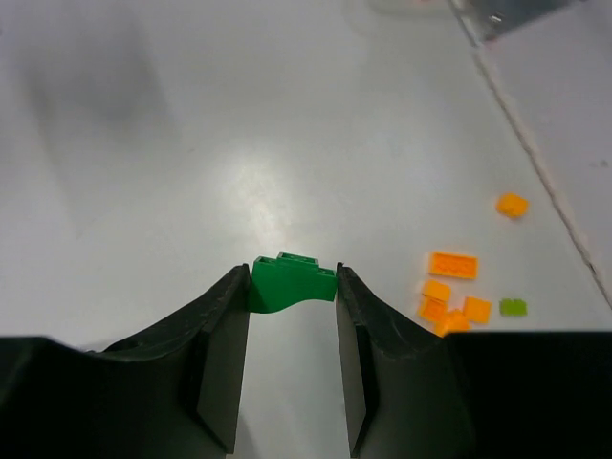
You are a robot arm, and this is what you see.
Input: Teleop here, how wide is the green lego @ (290, 279) so I can set the jaws? Use centimeters.
Output: That'd be about 1.9 centimetres.
Input: What is the Euclidean distance between the orange brick @ (476, 310) and the orange lego @ (453, 265)? Use centimeters.
Output: About 3.5 centimetres, straight-line.
Input: Roughly how long would you say the green lego @ (290, 279) is? Use centimeters.
Output: Roughly 3.1 centimetres at its longest.
Input: From the camera, how far is the orange lego @ (453, 265)? Use centimeters.
Output: Maybe 26.7 centimetres.
